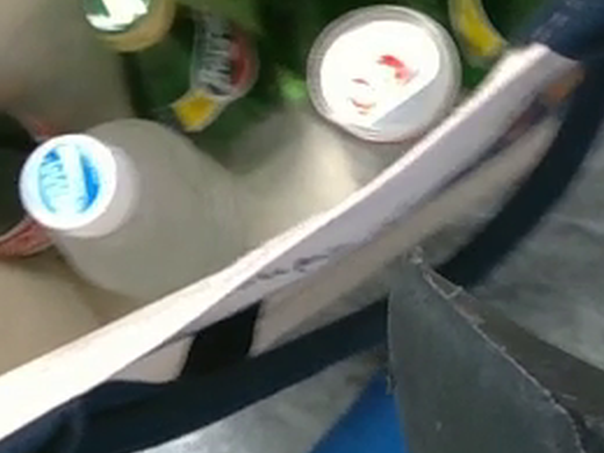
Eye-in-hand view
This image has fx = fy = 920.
**Question:** If I'm looking through this camera, how far away is the spot at (312,17)?
**Answer:** Its depth is about 37.7 centimetres.

**Question:** is the spot at (338,166) more distant from the lens than the spot at (486,22)
Reply YES or NO.
**Answer:** YES

**Question:** Farther one, the spot at (549,314) or the spot at (247,377)?
**Answer:** I'd go with the spot at (549,314).

